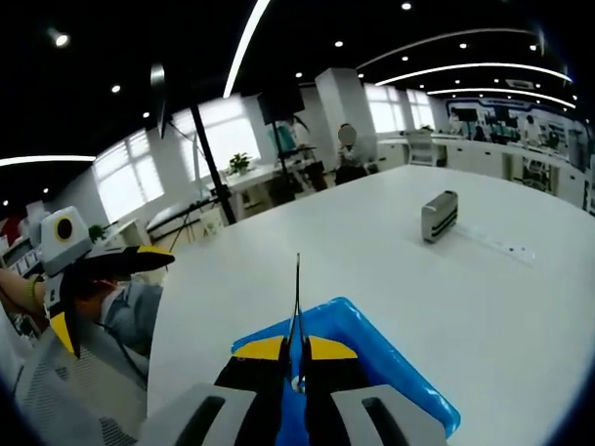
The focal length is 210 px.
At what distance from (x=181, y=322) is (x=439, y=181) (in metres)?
0.854

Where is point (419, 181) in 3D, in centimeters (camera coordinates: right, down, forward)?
(45.5, -16.4, 66.3)

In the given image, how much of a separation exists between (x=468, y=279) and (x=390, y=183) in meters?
0.546

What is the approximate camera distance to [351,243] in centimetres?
38.4

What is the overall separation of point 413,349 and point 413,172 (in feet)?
2.737

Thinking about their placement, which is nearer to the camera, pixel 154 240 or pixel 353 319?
pixel 353 319

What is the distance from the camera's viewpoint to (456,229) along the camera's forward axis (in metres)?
0.321

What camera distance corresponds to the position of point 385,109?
4599mm

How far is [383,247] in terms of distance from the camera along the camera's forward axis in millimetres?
343

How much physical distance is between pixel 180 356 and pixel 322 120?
4.862 meters

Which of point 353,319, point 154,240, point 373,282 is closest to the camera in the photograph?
point 353,319

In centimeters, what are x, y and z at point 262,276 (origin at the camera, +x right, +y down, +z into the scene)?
(-6.2, 9.4, 35.1)

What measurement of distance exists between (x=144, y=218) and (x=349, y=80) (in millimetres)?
4936

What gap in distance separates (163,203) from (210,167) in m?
3.570

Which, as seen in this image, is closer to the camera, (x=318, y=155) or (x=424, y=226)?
(x=424, y=226)

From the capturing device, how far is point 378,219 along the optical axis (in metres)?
0.452

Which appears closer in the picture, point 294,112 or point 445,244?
point 445,244

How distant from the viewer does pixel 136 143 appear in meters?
2.976

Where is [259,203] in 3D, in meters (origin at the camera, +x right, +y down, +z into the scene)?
(-0.613, -0.318, 3.281)

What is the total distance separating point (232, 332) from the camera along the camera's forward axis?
0.239 meters

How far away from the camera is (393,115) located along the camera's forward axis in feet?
15.466

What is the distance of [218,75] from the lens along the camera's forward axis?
274.8 cm

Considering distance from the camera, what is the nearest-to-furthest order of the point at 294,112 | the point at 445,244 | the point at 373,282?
1. the point at 373,282
2. the point at 445,244
3. the point at 294,112
